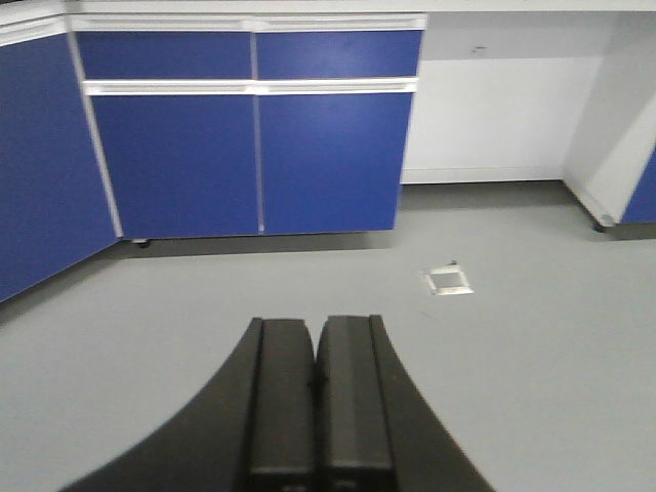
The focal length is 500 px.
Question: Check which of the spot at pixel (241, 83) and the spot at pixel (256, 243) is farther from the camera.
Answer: The spot at pixel (256, 243)

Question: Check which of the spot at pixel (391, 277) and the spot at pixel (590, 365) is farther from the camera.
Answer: The spot at pixel (391, 277)

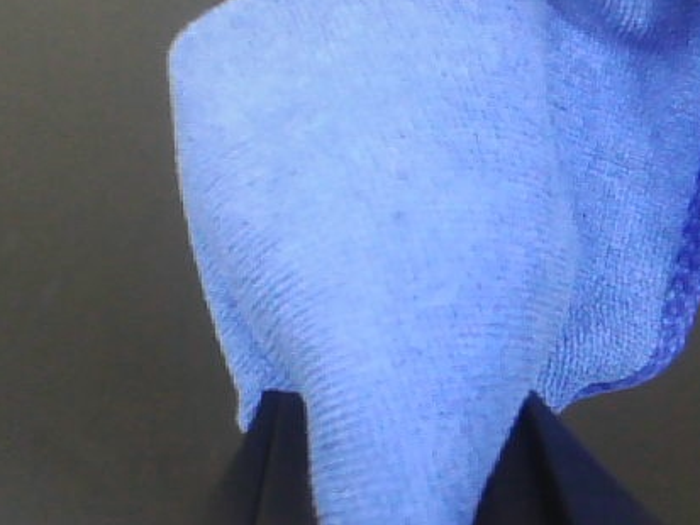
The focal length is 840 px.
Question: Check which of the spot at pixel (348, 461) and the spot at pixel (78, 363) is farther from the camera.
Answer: The spot at pixel (78, 363)

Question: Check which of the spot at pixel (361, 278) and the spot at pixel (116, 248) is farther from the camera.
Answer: The spot at pixel (116, 248)

